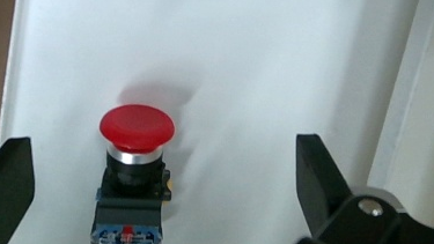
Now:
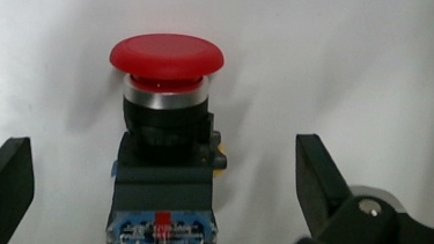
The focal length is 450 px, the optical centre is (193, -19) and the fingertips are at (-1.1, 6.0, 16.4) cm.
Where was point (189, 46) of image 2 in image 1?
[152, 122]
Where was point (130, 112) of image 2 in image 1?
[110, 162]
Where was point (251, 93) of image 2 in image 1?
[193, 145]
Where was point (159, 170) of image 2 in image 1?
[127, 200]
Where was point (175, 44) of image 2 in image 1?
[143, 120]
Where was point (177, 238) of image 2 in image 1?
[136, 242]
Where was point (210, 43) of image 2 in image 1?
[165, 115]
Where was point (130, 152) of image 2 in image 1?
[109, 187]
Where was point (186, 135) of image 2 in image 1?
[146, 179]
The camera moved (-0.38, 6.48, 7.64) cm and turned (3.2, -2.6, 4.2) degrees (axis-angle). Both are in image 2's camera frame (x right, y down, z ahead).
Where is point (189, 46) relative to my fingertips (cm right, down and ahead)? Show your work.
Match in image 1: (152, 122)
Lens distortion: small
Without the rotation = (152, 122) rotated by (-3.2, 2.6, -4.2) degrees = (183, 152)
Parallax in y = 152 - 46 = 106 px
Pixels from centre = 152 - (-19) = 171 px
Depth = (focal length × move down - pixels from centre × move ahead) / parallax = (450 × 6.48 - 171 × 7.64) / 106 = (2916 - 1306.44) / 106 = 1609.56 / 106 = 15.2 cm
Right of the camera = (x - centre x) × depth / focal length = (189 - 193) × 15.2 / 450 = -0.1 cm
Down from the camera = (y - centre y) × depth / focal length = (46 - (-19)) × 15.2 / 450 = 2.2 cm
From the fingertips = (right, down, depth) - fingertips = (-0.1, 2.2, 15.2) - (-1.1, 6.0, 16.4) = (1.0, -3.8, -1.2) cm
Between the fingers? no
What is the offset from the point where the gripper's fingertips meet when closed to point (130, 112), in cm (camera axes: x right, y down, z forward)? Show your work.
Match in image 1: (110, 162)
Lens distortion: small
Without the rotation = (110, 162) rotated by (-3.2, 2.6, -4.2) degrees = (144, 196)
Parallax in y = 196 - 112 = 84 px
Pixels from centre = 196 - (-19) = 215 px
Depth = (focal length × move down - pixels from centre × move ahead) / parallax = (450 × 6.48 - 215 × 7.64) / 84 = (2916 - 1642.6) / 84 = 1273.4 / 84 = 15.2 cm
Right of the camera = (x - centre x) × depth / focal length = (130 - 193) × 15.2 / 450 = -2.1 cm
Down from the camera = (y - centre y) × depth / focal length = (112 - (-19)) × 15.2 / 450 = 4.4 cm
From the fingertips = (right, down, depth) - fingertips = (-2.1, 4.4, 15.2) - (-1.1, 6.0, 16.4) = (-1.0, -1.6, -1.2) cm
Between the fingers? maybe
